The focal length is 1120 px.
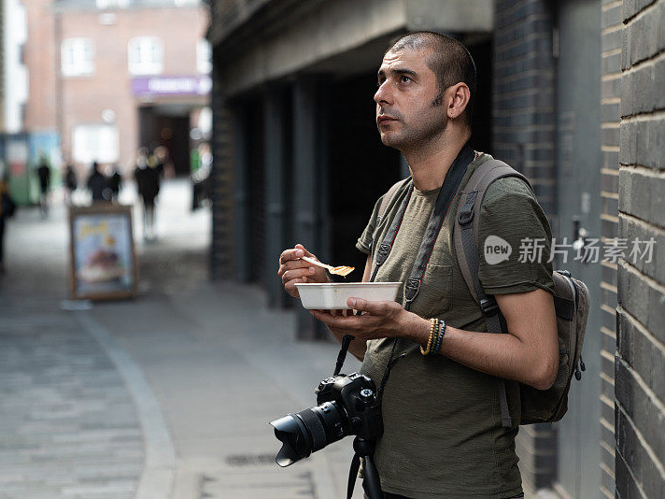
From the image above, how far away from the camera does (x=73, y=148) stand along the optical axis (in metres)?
55.9

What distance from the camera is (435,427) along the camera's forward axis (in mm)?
2675

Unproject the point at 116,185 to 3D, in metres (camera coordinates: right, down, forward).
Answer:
(-5.05, -1.49, 25.98)

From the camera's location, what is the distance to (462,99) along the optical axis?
268 cm

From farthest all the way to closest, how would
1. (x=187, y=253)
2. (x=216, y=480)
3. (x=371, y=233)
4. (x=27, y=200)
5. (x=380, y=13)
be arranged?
1. (x=27, y=200)
2. (x=187, y=253)
3. (x=380, y=13)
4. (x=216, y=480)
5. (x=371, y=233)

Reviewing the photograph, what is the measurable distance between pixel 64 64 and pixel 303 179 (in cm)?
4746

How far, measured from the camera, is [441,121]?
2687 millimetres

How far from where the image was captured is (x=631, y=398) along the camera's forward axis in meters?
2.56

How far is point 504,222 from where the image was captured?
8.16 feet

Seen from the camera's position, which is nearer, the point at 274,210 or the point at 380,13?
the point at 380,13

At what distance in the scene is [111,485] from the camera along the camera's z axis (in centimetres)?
618

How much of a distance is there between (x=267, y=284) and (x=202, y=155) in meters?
44.8

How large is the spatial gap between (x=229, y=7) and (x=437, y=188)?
12.6m

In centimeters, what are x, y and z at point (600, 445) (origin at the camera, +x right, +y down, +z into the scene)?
(122, 89, 510)

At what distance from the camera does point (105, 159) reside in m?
56.8

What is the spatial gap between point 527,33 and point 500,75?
23.2 inches

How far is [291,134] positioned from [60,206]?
2556 cm

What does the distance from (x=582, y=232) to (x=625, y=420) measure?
2.80 metres

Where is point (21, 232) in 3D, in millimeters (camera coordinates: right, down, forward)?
(-7556, -419, 26964)

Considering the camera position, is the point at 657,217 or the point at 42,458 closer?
the point at 657,217

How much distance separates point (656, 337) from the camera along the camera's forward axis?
2.28 metres

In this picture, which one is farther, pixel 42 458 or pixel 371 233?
pixel 42 458

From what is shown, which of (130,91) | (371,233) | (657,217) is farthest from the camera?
(130,91)
